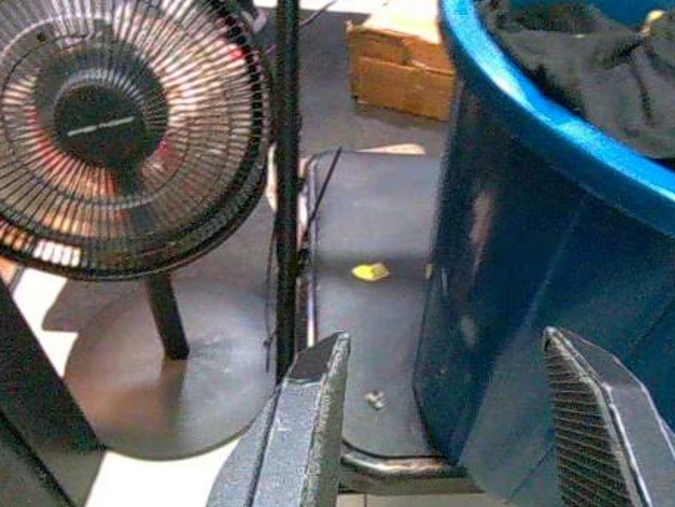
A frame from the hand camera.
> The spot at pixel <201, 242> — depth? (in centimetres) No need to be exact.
69cm, roughly.
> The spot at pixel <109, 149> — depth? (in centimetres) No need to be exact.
62cm, roughly.
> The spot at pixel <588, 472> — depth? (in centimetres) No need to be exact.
8cm, roughly.
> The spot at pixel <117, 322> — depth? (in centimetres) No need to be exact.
104cm, roughly.
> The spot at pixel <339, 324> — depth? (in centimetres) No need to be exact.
53cm, roughly.
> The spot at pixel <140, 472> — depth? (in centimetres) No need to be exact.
87cm, roughly.
